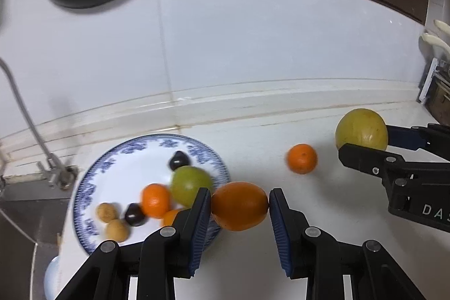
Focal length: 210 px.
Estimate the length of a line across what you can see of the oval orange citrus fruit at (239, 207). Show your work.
Physical span ~ 2.9 cm
Edge pixels: (239, 181), (239, 231)
Apparent span = 231 - 181 = 50 px
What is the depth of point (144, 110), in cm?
31.5
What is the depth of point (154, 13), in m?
0.231
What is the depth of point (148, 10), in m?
0.226
